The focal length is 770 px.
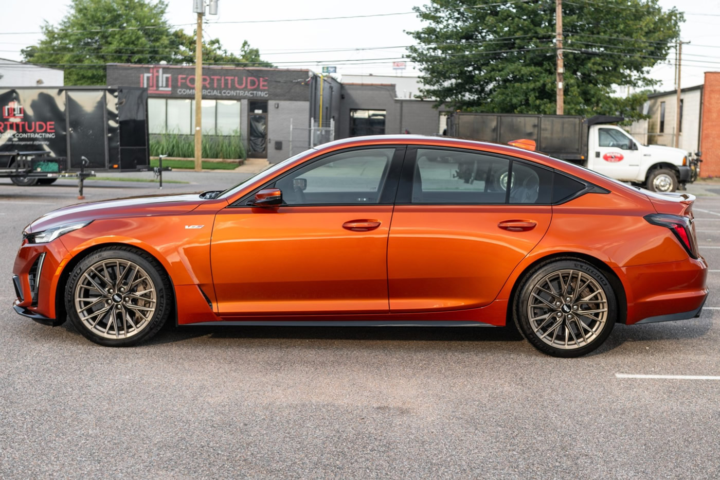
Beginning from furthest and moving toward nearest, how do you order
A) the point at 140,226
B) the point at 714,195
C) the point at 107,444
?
the point at 714,195
the point at 140,226
the point at 107,444

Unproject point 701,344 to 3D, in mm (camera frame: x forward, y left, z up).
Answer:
(6266, -2772, -852)

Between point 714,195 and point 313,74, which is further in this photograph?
point 313,74

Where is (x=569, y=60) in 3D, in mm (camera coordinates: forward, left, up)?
(35219, -9569, 8172)

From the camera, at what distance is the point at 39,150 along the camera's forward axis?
21.4 m

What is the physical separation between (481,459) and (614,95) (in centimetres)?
4386

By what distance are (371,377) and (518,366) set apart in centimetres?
112

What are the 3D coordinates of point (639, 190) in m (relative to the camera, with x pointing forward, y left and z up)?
(6.00, -2.18, 0.38)

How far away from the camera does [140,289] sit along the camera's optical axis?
574 cm

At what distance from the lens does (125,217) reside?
574 cm

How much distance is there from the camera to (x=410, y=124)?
187 ft

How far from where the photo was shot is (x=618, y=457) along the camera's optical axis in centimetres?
393

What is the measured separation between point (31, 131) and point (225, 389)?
1886 centimetres

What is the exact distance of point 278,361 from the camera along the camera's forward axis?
5.54 meters

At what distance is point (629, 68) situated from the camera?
36281 mm

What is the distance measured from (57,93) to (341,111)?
37881 mm

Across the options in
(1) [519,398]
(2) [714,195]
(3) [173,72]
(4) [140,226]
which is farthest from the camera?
(3) [173,72]

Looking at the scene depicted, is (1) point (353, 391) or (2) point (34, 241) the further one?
(2) point (34, 241)

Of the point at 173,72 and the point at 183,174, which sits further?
the point at 173,72

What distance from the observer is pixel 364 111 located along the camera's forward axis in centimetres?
5856

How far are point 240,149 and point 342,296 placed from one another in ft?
123

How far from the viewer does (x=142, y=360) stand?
5.50 metres

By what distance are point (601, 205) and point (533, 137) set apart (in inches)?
755
